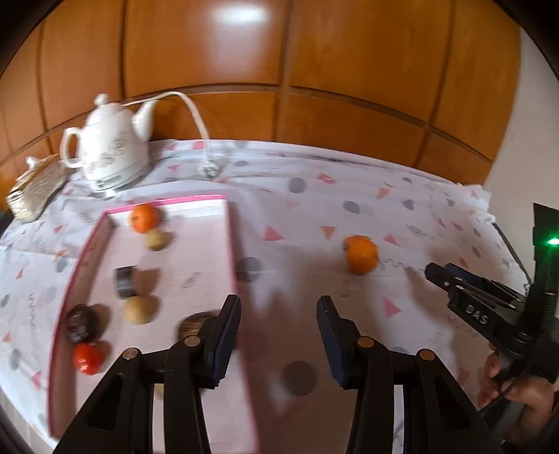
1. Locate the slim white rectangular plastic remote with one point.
Not found.
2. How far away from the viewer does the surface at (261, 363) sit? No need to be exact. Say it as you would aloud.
One hundred fifty-eight millimetres.
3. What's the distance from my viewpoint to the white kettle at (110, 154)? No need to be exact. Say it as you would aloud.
Two hundred sixty-five millimetres.
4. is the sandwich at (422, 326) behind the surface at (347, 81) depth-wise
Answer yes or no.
Not found.
